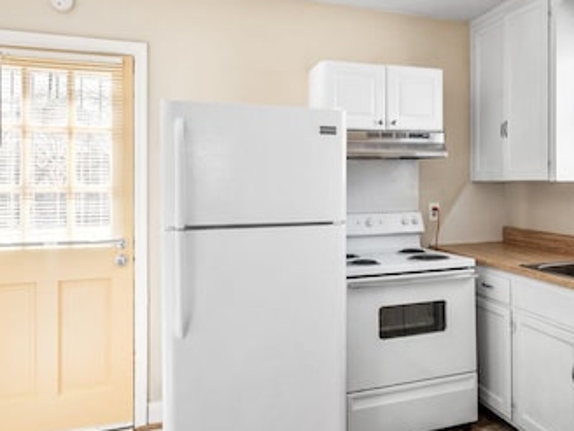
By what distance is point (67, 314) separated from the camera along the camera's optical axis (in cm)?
280

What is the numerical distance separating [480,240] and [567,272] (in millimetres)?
865

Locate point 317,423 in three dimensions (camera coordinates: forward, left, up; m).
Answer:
(2.24, -0.15, -0.91)

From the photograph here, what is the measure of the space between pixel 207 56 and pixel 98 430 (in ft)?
7.07

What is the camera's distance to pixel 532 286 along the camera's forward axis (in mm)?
2381

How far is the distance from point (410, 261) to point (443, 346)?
0.47m

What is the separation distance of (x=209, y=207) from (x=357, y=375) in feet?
3.78

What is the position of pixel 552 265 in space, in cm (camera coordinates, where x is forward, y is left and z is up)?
(261, -145, -27)

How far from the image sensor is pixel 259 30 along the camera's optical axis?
9.89 feet

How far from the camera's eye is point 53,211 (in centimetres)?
276

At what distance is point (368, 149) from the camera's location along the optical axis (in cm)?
280

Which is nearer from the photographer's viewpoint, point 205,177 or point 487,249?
point 205,177

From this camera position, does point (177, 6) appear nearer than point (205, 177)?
No

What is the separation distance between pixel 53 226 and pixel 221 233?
3.86ft

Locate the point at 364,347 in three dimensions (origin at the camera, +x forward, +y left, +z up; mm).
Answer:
(2512, -401, -658)

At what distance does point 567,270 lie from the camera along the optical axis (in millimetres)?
2654

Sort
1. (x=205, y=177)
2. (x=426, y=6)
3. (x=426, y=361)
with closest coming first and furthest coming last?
1. (x=205, y=177)
2. (x=426, y=361)
3. (x=426, y=6)

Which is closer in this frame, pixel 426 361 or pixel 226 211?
pixel 226 211

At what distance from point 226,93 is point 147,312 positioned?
1325 mm

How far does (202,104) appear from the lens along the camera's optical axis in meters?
2.04

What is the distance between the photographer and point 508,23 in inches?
117

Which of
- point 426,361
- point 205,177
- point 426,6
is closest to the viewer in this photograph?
point 205,177

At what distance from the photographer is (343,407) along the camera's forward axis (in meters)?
2.28
